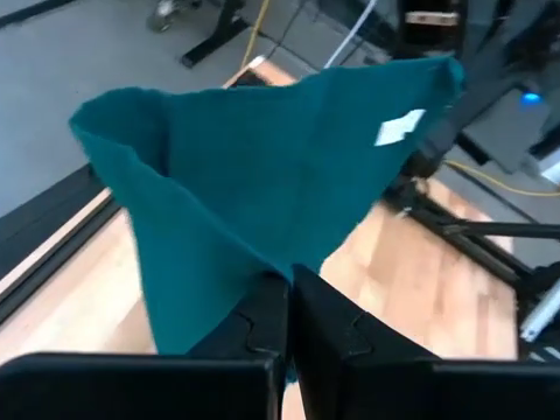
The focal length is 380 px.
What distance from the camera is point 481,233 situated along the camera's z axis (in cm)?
77.7

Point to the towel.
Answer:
(270,267)

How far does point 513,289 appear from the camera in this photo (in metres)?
0.837

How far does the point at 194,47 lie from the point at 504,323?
6.725ft

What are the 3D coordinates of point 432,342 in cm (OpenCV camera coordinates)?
(25.3, 22.2, 64.9)

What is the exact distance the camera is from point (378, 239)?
28.70 inches

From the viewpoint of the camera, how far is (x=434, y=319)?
0.683m

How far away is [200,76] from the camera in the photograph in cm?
207.9

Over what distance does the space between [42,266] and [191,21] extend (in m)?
2.288

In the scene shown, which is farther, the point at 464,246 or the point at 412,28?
the point at 464,246

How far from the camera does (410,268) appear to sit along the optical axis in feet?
2.373

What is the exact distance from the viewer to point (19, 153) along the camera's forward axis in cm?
137.0

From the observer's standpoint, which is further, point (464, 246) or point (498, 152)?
point (498, 152)

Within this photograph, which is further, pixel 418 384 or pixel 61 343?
pixel 61 343

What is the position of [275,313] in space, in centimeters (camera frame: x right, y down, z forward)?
(-0.1, 2.0, 7.3)

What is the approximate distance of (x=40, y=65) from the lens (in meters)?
1.628

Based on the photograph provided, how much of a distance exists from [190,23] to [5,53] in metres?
1.089

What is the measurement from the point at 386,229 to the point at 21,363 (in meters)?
0.758
